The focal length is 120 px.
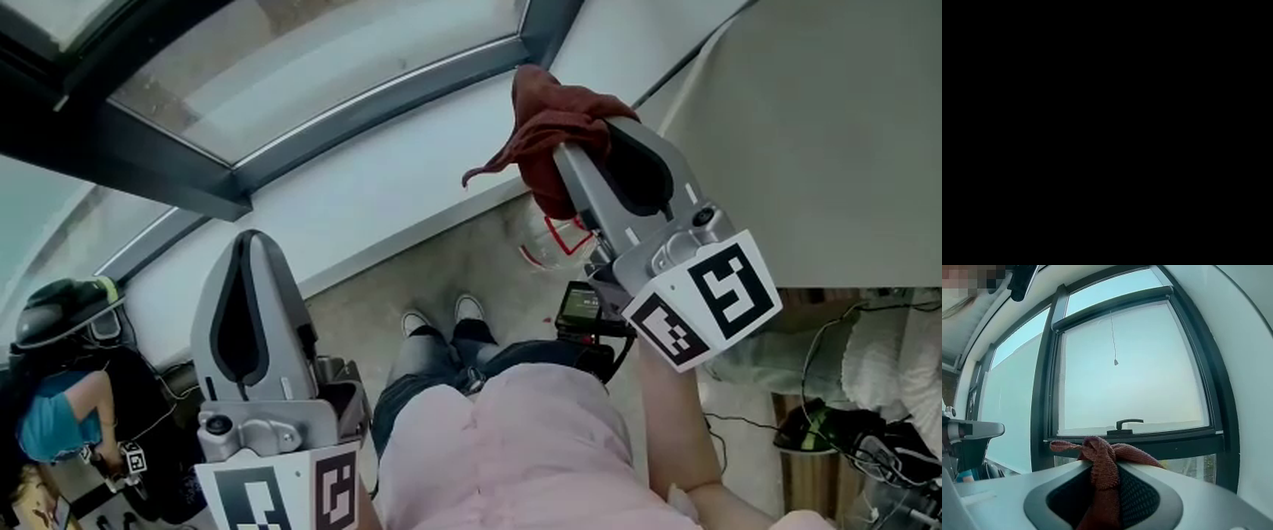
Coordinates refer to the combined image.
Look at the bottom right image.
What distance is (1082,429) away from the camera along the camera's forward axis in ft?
2.027

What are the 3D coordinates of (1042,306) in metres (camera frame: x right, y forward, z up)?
(-0.767, 1.119, 1.098)

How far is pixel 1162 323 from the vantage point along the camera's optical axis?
0.592 meters

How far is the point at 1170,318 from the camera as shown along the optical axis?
22.78 inches

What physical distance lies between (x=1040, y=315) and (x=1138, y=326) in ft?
3.956

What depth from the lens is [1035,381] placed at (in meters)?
0.675

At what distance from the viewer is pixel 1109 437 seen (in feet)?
1.640

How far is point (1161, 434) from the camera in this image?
42.8 centimetres

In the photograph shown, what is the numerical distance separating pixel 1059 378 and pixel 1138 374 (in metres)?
0.494

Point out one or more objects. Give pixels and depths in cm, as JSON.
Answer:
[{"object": "cloth", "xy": [1101, 477], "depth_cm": 8.3}]

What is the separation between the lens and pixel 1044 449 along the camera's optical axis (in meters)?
0.589

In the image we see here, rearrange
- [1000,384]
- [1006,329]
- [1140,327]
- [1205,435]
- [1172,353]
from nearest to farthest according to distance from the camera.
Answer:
1. [1205,435]
2. [1172,353]
3. [1140,327]
4. [1000,384]
5. [1006,329]

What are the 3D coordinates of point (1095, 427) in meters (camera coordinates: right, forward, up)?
(-0.065, 0.595, -0.155)

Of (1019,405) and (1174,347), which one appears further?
(1019,405)

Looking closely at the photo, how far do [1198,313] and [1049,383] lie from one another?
0.885 m

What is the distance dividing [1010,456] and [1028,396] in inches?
23.15

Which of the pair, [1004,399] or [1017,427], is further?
[1004,399]

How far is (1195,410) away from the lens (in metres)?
0.455
